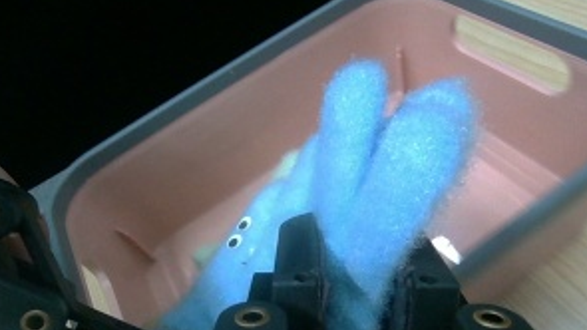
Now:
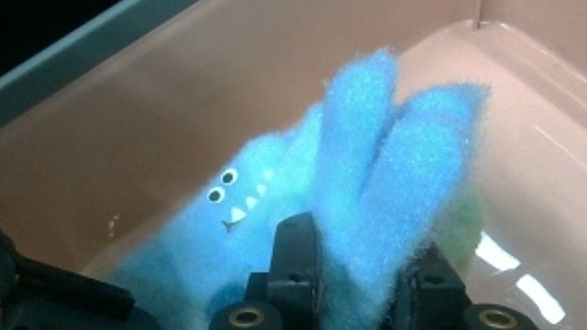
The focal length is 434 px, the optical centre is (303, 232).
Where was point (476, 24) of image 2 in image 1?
[403, 93]
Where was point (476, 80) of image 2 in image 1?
hidden
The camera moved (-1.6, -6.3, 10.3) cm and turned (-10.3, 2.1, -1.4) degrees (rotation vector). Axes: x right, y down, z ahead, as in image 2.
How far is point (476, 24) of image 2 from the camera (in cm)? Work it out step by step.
Match in image 1: (403, 93)
Lens distortion: small
Without the rotation = (403, 93) rotated by (10.3, -2.1, 1.4) degrees = (398, 5)
Shift in x = 398 - 476 = -78 px
Pixels from centre = 398 - 303 = 95 px
Depth = (focal length * move right - pixels from centre * move ahead) / shift = (434 * (-1.6) - 95 * 10.3) / (-78) = (-694.4 - 978.5) / (-78) = -1672.9 / (-78) = 21.4 cm
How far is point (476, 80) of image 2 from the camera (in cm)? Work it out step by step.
Match in image 1: hidden, so can't triangulate
Estimated depth ~ 19.8 cm
